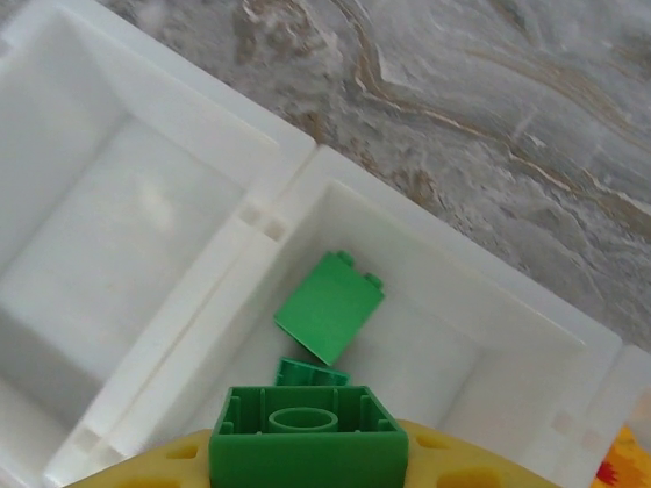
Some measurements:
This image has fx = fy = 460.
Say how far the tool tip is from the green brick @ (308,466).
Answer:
0.026 metres
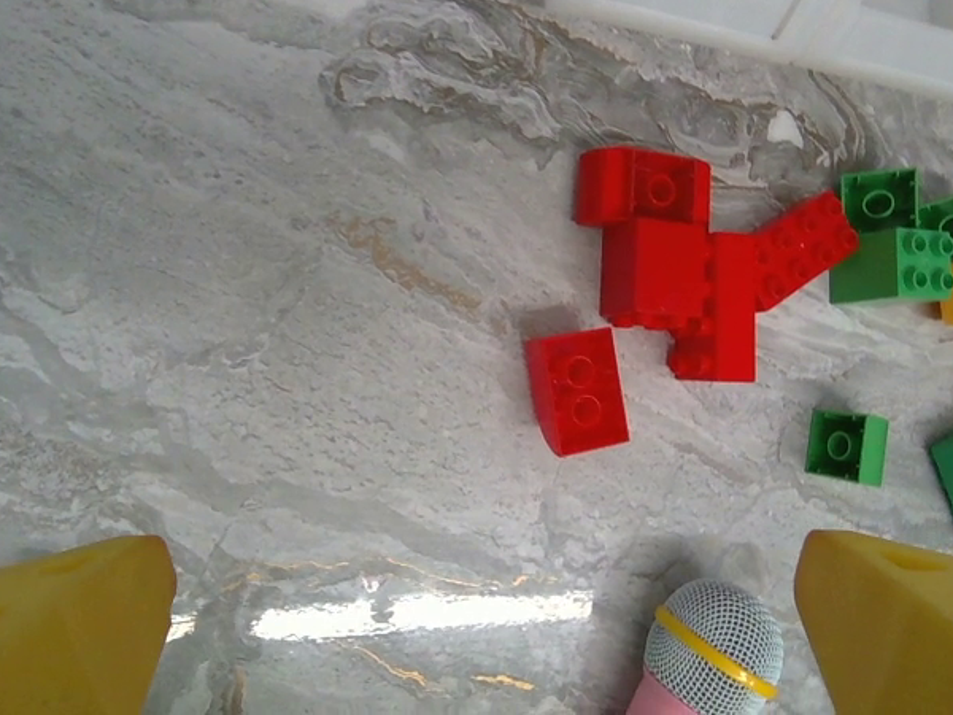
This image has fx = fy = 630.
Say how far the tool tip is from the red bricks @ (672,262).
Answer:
0.191 metres
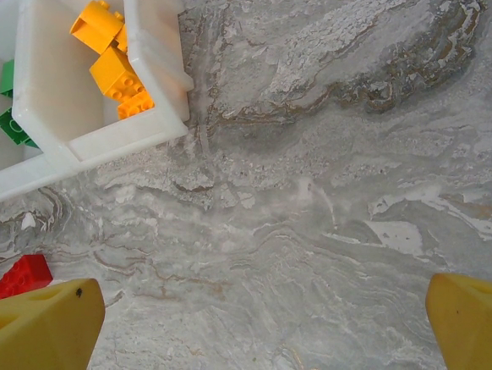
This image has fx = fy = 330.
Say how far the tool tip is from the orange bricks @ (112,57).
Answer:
0.283 metres
